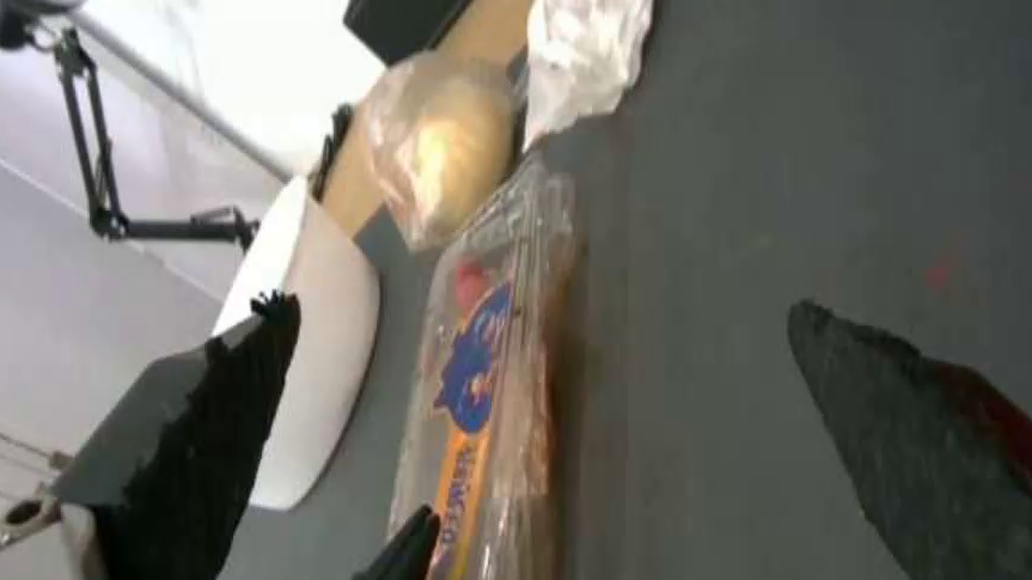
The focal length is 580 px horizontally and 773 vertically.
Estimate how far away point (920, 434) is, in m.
0.09
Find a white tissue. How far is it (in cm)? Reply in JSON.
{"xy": [588, 30], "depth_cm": 33.2}
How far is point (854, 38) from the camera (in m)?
0.22
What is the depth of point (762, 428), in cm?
19.8
